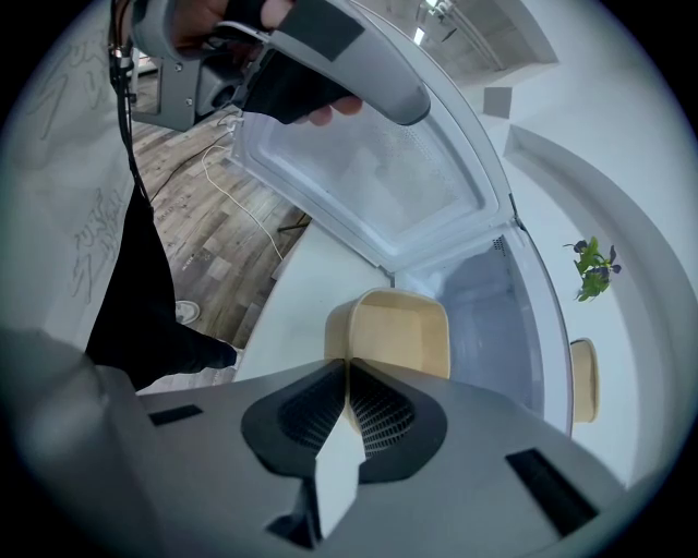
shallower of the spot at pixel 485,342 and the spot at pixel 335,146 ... the spot at pixel 335,146
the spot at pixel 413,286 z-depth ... 30.8 centimetres
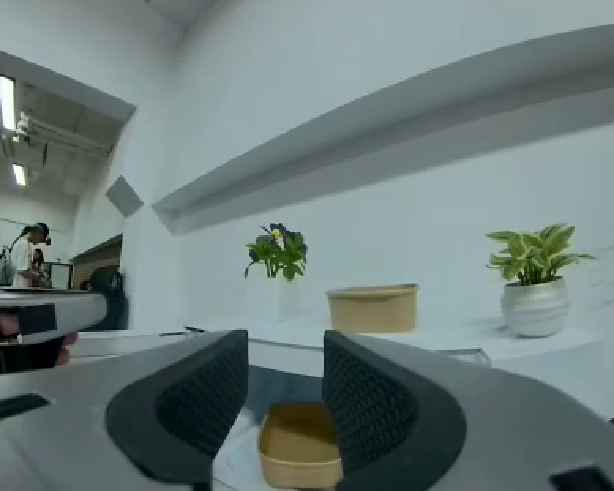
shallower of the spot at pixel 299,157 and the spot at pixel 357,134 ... the spot at pixel 357,134
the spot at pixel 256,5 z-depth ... 82.6 centimetres
